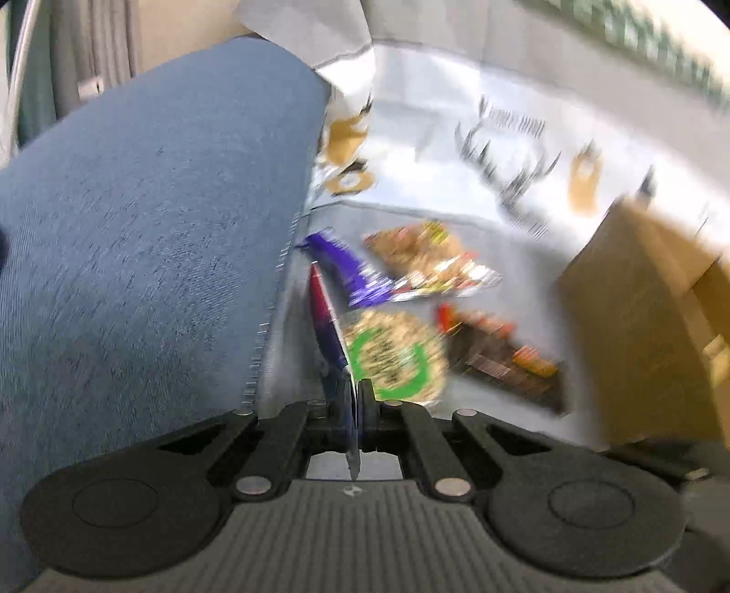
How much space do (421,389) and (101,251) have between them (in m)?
0.190

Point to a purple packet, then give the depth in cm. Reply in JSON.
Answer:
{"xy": [354, 274], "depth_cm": 26.5}

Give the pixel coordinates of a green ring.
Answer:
(395, 361)

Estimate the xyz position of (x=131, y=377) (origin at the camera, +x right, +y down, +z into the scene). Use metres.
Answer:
(-0.066, 0.021, 0.083)

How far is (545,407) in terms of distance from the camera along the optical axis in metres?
0.236

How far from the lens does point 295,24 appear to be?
0.305 meters

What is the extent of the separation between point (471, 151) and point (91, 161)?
0.475 metres

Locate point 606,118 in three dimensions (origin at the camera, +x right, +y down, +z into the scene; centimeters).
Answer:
(42.5, -31.7, 39.0)

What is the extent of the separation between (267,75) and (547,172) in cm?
44.7

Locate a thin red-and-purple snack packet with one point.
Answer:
[326,319]

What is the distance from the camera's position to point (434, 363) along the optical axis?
22.1cm

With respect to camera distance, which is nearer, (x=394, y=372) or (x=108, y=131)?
(x=108, y=131)

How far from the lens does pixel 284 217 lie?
0.778ft

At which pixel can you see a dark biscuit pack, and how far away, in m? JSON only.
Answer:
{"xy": [502, 363], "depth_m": 0.238}

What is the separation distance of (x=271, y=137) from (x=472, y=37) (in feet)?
1.255

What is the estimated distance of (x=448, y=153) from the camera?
443mm

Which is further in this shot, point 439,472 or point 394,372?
point 394,372

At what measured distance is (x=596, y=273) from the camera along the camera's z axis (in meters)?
0.277

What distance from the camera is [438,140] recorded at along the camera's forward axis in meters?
0.434

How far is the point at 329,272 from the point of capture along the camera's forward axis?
0.285 metres
